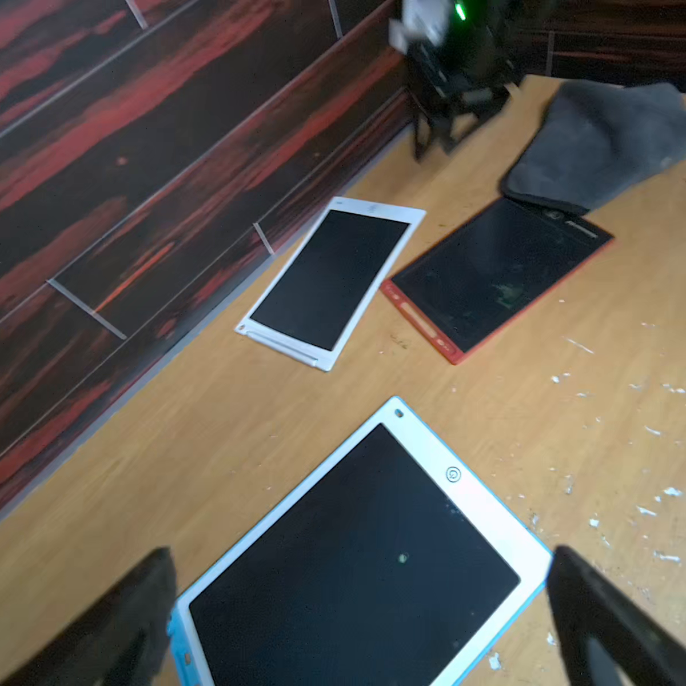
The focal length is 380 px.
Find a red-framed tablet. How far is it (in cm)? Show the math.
Location: (499, 273)
Opposite edges: (416, 326), (561, 211)
Span in pixels = √((561 - 416)² + (326 - 211)²) = 185 px
Real span ≈ 21.6 cm
Depth = focal length × real span / span in pixels = 380 × 21.6 / 185 = 44.4 cm
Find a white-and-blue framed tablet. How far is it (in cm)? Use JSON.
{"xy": [324, 604], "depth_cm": 30.8}
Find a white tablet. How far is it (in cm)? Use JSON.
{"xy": [327, 279], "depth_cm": 50.0}
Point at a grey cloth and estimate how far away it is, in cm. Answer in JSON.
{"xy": [605, 143], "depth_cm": 44.5}
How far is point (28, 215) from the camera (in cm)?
37.6
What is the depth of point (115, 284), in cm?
45.9
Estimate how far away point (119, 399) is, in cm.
51.4
